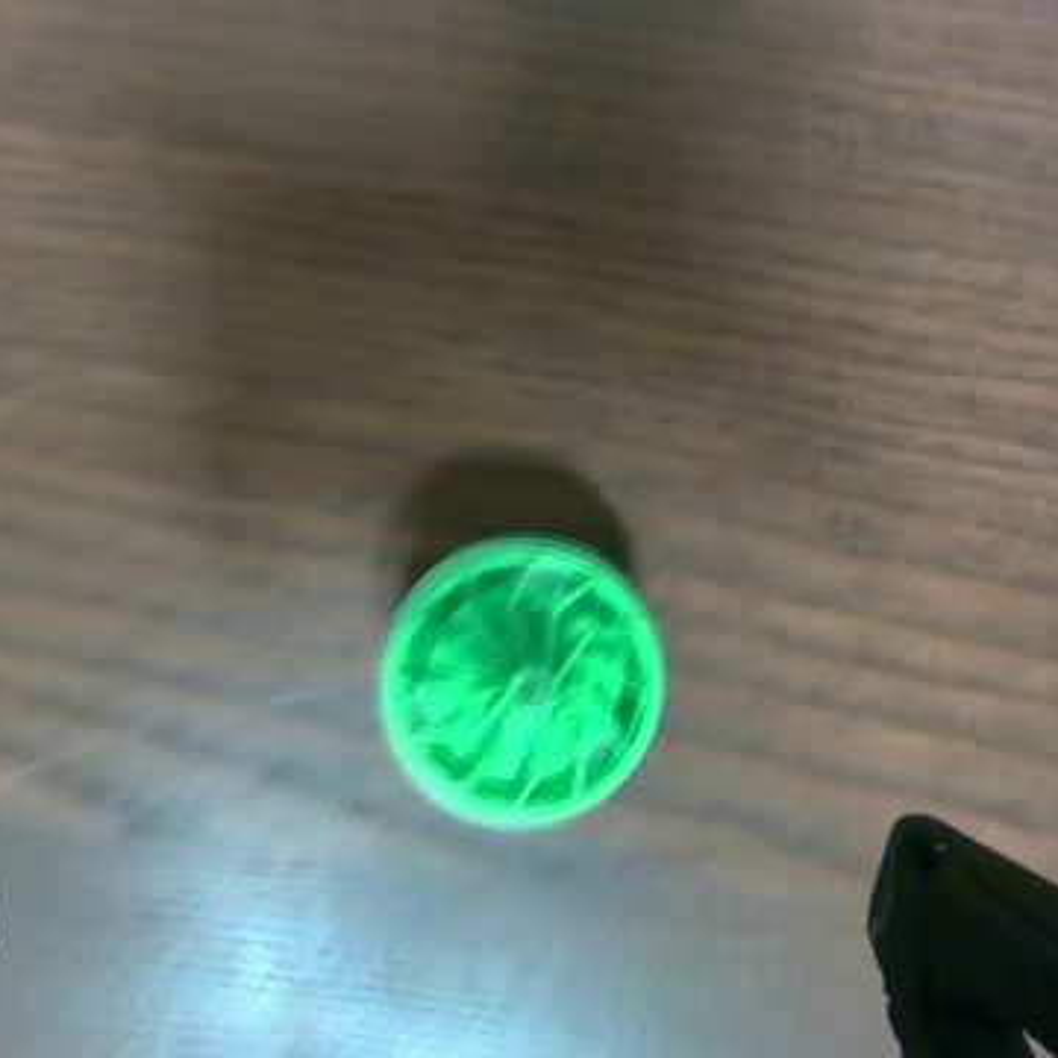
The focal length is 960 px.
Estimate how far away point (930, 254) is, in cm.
19.4
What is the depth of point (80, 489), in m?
0.19
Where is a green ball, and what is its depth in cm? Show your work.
Location: (524, 662)
Edge pixels: (521, 539), (521, 830)
Apparent size = 830 - 539 = 291 px
True size ~ 5.3 cm
Depth = focal length * true size / apparent size = 960 * 5.3 / 291 = 17.5 cm
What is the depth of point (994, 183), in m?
0.19
